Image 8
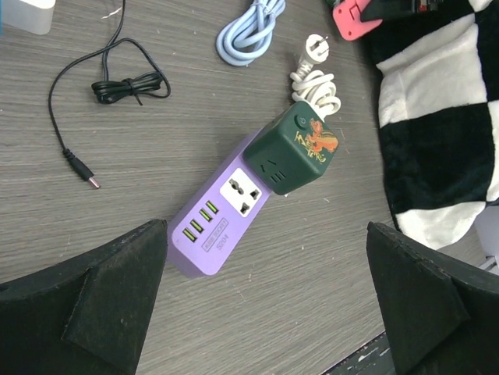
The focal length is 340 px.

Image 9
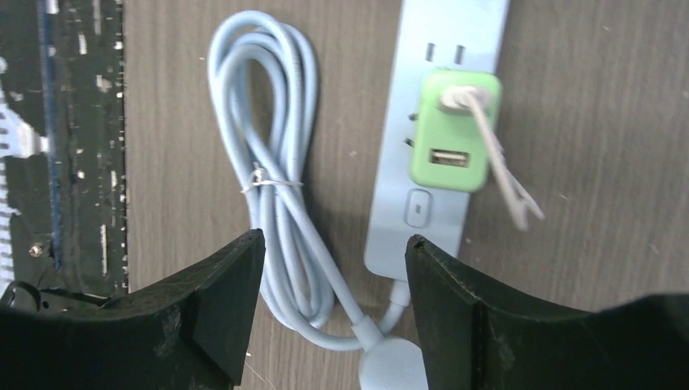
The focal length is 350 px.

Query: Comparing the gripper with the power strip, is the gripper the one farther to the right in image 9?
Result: No
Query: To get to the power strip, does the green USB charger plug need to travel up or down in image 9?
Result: Up
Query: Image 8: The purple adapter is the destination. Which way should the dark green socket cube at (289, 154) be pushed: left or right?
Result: Left
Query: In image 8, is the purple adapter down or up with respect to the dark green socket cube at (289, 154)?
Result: Down
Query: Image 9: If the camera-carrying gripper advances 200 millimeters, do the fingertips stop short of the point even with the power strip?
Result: No
